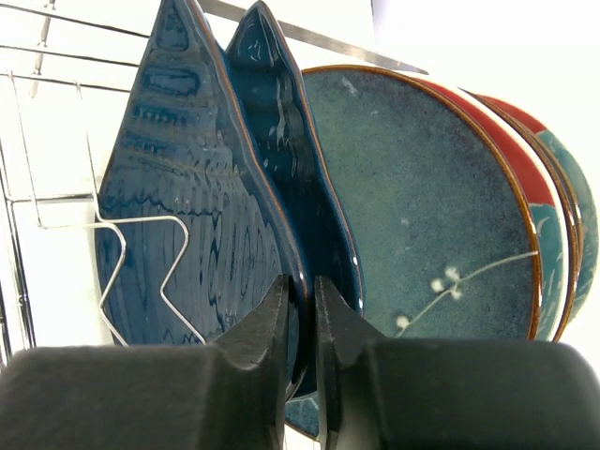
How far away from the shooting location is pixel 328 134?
199mm

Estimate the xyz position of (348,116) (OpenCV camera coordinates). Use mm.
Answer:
(23, -57, 190)

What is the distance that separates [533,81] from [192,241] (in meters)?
0.392

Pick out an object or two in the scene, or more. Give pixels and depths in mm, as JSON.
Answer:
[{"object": "dark blue ribbed ceramic plate", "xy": [187, 206], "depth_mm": 167}, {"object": "pale blossom sprig", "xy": [454, 283], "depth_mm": 176}]

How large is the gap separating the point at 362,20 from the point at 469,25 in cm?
12.2

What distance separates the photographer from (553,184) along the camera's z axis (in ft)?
0.564

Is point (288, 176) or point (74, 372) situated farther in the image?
point (288, 176)

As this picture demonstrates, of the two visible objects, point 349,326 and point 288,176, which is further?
point 288,176

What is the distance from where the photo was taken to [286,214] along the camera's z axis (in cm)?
13.2

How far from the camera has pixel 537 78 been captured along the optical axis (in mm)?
377

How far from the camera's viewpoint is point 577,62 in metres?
0.355

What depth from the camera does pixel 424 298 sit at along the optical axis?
0.611 feet

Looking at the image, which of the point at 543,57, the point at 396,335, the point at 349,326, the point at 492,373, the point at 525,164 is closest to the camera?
the point at 492,373

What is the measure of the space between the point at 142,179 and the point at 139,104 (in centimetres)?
3.5

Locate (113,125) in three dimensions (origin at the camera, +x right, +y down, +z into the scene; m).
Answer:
(-0.124, -0.067, 0.238)

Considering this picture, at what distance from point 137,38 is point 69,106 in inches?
2.71

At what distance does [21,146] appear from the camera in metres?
0.204

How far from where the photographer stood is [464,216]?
16.5 centimetres
